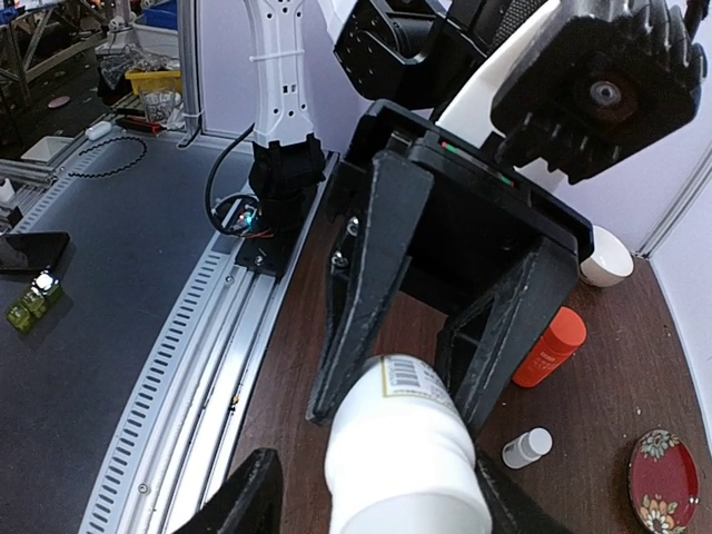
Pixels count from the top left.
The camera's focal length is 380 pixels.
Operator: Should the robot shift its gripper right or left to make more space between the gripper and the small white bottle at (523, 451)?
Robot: left
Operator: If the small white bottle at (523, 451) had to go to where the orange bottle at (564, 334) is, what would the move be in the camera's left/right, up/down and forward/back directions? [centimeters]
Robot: 5.0 cm right, 11.7 cm up and 2.7 cm forward
